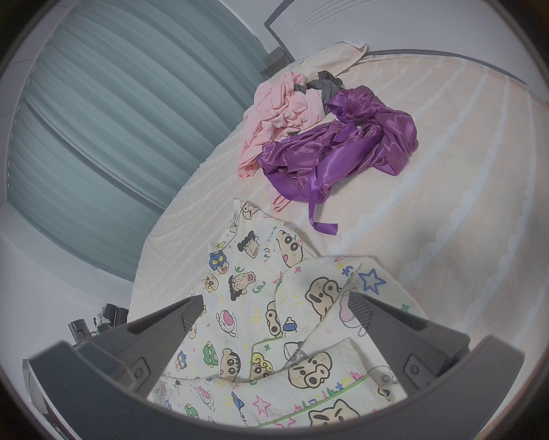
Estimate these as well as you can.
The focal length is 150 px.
what's the gap in depth from pixel 342,211 to pixel 252,168
Answer in millimetres. Use a full sentence. Answer: The depth gap between pixel 342,211 and the farther pixel 252,168 is 204 mm.
Give me the depth of pixel 262,293. Answer in millimetres. Use a full sentence. Answer: Looking through the camera, pixel 262,293 is about 206 mm away.
What depth would a depth sensor at the camera report for pixel 397,173 (millimetres)? Use a full sentence. Answer: The depth of pixel 397,173 is 168 mm.
distance camera pixel 156,235
Answer in millimetres. Use a full sentence. Answer: Pixel 156,235 sits 923 mm from the camera.
Depth of pixel 182,233 from the viewer (millimetres)? Use a full sentence. Answer: Seen from the camera, pixel 182,233 lies at a depth of 546 mm.
How far does the camera sit from pixel 186,256 (millimetres)? Use a full sentence. Answer: From the lens, pixel 186,256 is about 429 mm away.
Please compute the straight-line distance between pixel 186,256 and pixel 262,293. Answer in millimetres. Use a full sentence. Answer: The estimated distance from pixel 262,293 to pixel 186,256 is 339 mm.
